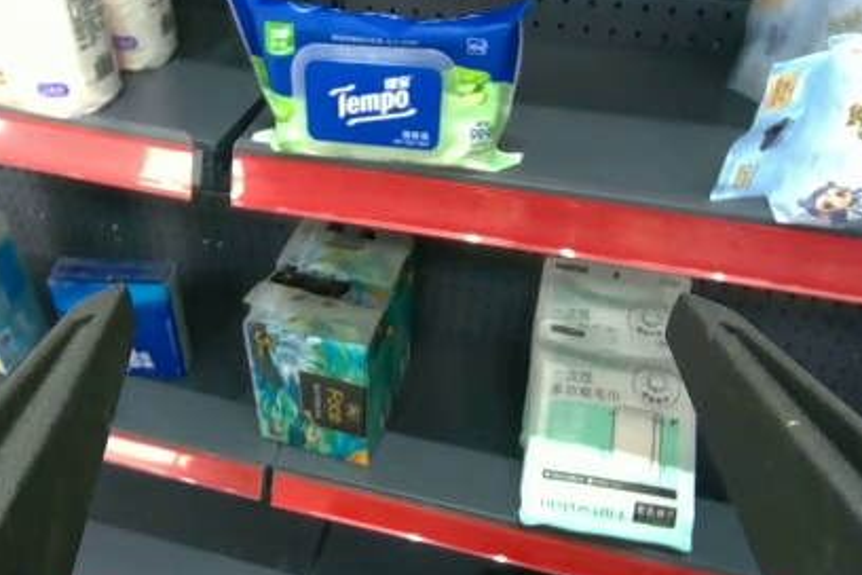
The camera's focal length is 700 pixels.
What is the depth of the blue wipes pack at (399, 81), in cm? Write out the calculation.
True span ≈ 17.7 cm
Edge pixels: (259, 75), (514, 87)
Apparent span = sqrt((514 - 259)^2 + (87 - 75)^2) = 255 px
Depth = focal length * true span / apparent span = 700 * 17.7 / 255 = 48.6 cm
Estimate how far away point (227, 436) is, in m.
0.806
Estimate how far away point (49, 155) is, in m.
0.553
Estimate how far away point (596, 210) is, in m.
0.479
